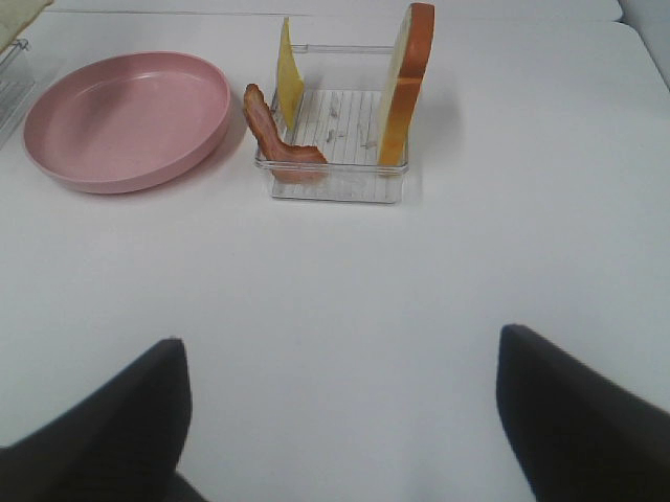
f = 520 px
Estimate the distance between the camera and pixel [216, 276].
Answer:
around 0.432 m
How far back from the lens is pixel [631, 232]?
Answer:
around 0.446 m
Is pixel [649, 140] or is pixel [321, 439] the farther one from the camera?
Answer:
pixel [649, 140]
Pixel [94, 44] vs pixel [334, 100], which is nearer the lens?
Answer:
pixel [334, 100]
Along the viewing direction, how far away is pixel [432, 65]?
Answer:
around 0.612 m
dist pixel [631, 232] to pixel [432, 65]?
Answer:
around 0.290 m
